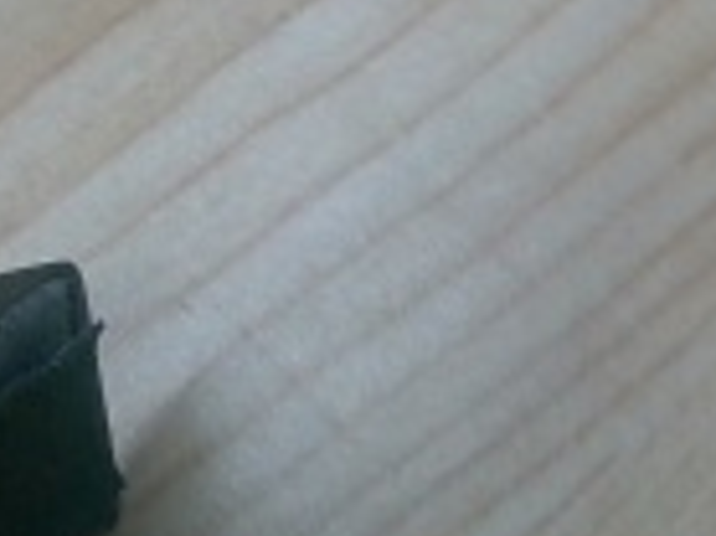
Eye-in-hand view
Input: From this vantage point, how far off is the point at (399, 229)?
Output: 4.2in
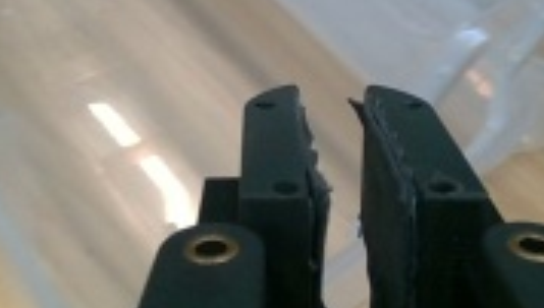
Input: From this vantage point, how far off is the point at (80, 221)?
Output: 11.4in
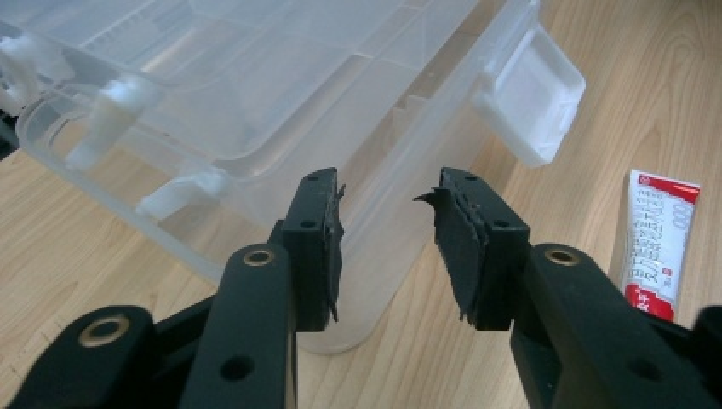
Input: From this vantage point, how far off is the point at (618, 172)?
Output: 9.2in
